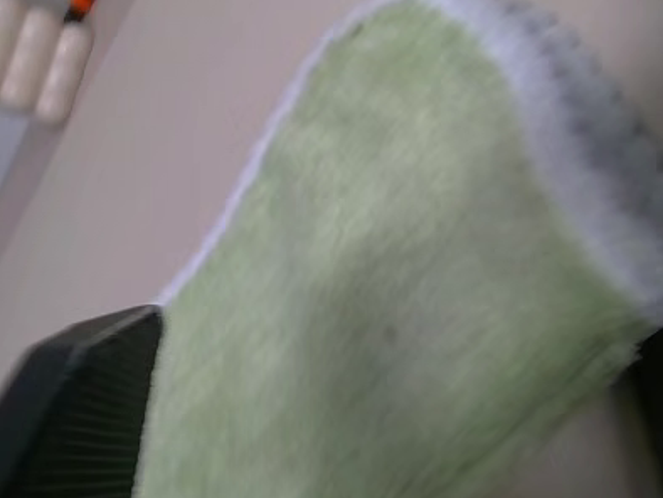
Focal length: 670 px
Could you tell me how far apart the spot at pixel (448,115) and the spot at pixel (128,480) really are?
3.0 inches
The spot at pixel (350,370): how much farther than the spot at pixel (19,401)?
2.3 inches
Could you check if the spot at pixel (497,5) is closer to the camera than 3 inches? Answer yes or no.
no
Camera distance of the spot at pixel (128,480)?
3.2 inches
The spot at pixel (512,202) is how far from the camera?
3.8 inches
